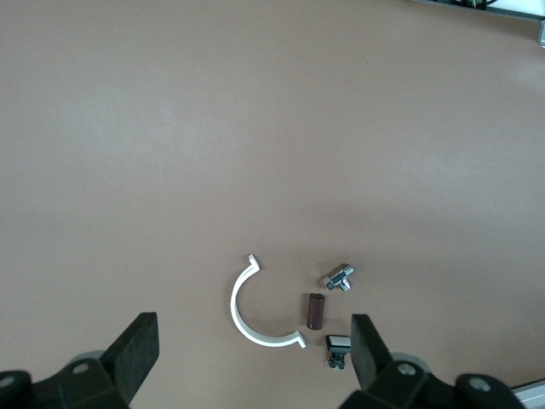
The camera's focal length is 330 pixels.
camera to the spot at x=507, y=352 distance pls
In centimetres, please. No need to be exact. 66 cm.
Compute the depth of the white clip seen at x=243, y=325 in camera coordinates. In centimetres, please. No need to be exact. 62 cm.
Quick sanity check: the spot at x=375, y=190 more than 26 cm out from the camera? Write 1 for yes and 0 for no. 1
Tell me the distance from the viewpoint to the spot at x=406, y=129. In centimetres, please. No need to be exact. 60 cm.
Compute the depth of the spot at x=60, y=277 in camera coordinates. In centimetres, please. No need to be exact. 60 cm.
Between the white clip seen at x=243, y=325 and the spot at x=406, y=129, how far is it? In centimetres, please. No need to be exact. 47 cm.
